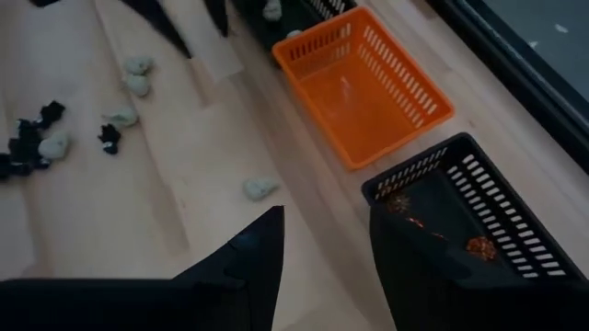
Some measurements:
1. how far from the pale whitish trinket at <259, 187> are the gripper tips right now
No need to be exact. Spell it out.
nineteen centimetres
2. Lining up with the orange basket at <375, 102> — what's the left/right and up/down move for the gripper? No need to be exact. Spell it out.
eight centimetres to the right and one centimetre up
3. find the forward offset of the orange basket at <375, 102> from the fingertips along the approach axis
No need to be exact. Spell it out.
twenty-five centimetres
